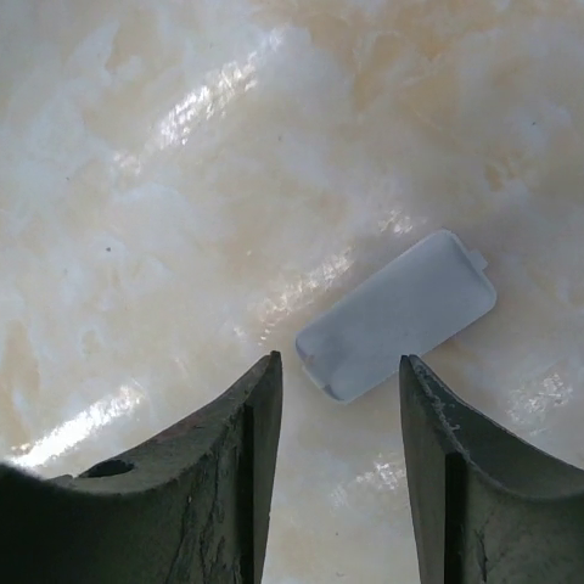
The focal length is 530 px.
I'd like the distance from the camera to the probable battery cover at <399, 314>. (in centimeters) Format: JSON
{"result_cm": 15.7}
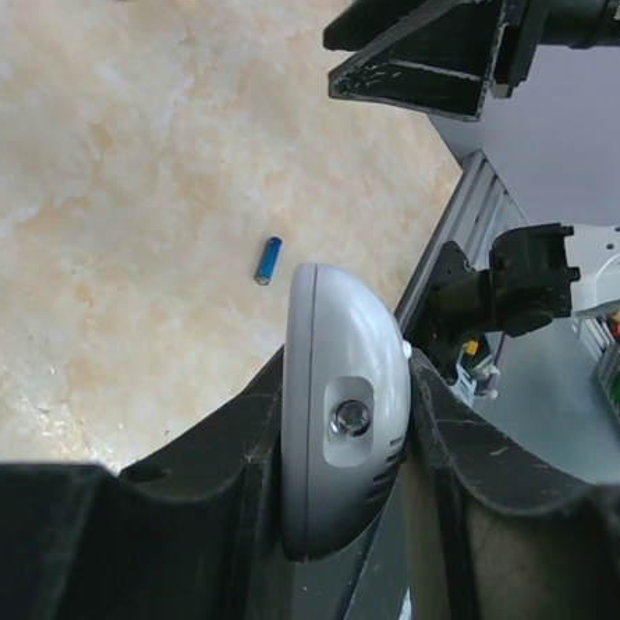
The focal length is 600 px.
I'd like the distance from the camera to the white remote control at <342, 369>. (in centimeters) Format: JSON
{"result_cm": 8.6}
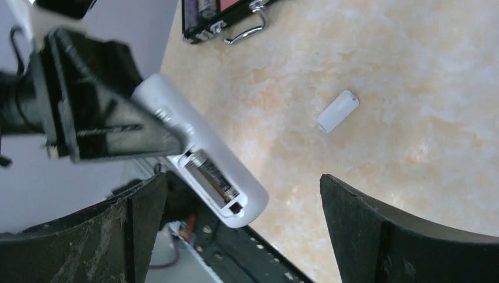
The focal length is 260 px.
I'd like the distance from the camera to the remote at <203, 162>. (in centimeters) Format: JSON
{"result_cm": 19.7}
